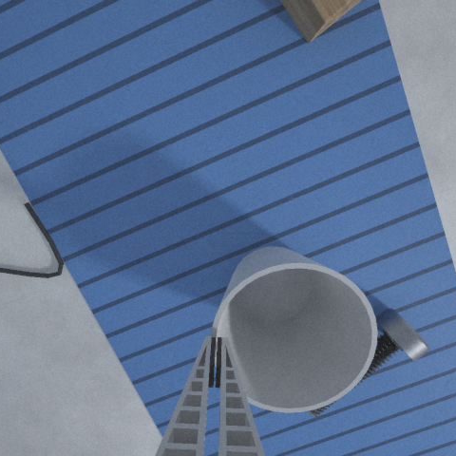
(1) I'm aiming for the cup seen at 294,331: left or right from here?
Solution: Right
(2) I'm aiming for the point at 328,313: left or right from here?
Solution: Right
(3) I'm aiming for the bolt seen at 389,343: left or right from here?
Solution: Right
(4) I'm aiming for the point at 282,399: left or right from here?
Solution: Right
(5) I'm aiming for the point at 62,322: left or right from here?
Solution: Left
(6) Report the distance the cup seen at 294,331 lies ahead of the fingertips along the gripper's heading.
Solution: 6.3 cm
